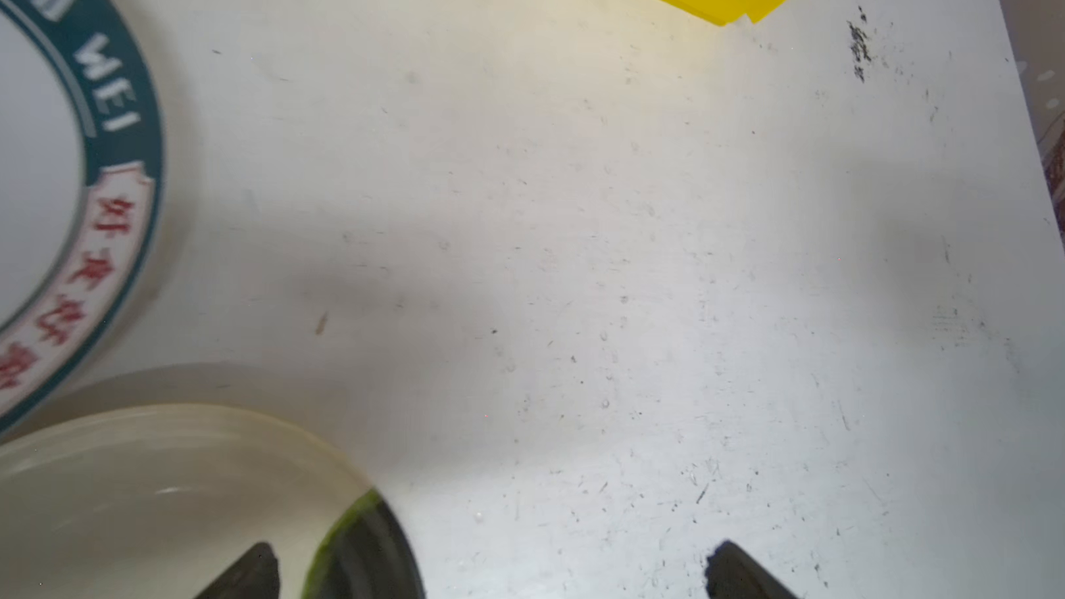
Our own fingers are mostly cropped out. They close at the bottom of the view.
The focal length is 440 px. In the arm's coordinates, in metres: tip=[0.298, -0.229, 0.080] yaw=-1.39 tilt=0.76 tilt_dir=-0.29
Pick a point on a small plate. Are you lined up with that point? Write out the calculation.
Small plate: at (13, 149)
Going straight down, the gripper lands at: (404, 501)
Error right in the picture: about -0.122 m
Error up in the picture: about 0.103 m
Picture right, in the arm's axes = (cos(yaw), sin(yaw)) = (cos(-1.39), sin(-1.39)) = (0.180, -0.984)
Picture up, in the arm's axes = (-sin(yaw), cos(yaw)) = (0.984, 0.180)
Move = error right * picture right + error up * picture up = -0.122 * (0.180, -0.984) + 0.103 * (0.984, 0.180) = (0.079, 0.139) m
Goal = tip + move = (0.298, -0.229) + (0.079, 0.139) = (0.377, -0.090) m
Length of the move = sqrt(0.079^2 + 0.139^2) = 0.160 m
Lined up (within 0.02 m)? 0.160 >= 0.02, so no
